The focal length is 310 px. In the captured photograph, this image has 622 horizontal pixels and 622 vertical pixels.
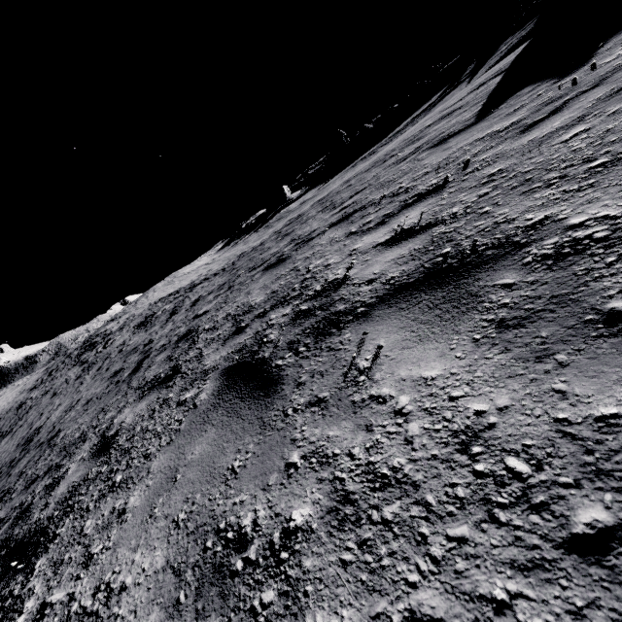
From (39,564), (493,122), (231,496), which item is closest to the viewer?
(231,496)

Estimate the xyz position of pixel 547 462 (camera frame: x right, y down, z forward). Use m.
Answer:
(0.63, 0.40, 0.82)

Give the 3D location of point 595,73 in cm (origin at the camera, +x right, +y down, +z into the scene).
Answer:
(314, -263, 344)

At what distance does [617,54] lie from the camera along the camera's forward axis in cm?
349

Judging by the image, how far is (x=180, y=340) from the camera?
21.1 ft

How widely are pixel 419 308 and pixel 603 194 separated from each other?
3.49ft

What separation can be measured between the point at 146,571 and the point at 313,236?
5579 millimetres

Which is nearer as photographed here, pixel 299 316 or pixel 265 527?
pixel 265 527

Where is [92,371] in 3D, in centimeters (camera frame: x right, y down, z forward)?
(-977, 272, 1392)

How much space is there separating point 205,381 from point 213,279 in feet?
41.8

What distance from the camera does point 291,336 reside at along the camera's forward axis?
2666mm

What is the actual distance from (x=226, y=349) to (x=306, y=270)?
1.50m

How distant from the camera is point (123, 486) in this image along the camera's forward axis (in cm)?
242

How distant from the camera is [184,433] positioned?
8.13 feet

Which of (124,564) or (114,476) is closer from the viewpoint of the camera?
(124,564)

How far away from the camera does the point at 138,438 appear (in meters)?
3.12

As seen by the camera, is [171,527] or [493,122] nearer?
[171,527]

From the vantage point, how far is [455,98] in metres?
13.4

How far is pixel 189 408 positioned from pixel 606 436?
2863 mm

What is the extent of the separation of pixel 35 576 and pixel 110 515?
26.0 inches

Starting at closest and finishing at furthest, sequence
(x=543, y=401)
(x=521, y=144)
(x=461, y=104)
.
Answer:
(x=543, y=401)
(x=521, y=144)
(x=461, y=104)

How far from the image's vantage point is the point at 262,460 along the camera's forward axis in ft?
5.15

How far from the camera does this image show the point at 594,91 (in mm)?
2969
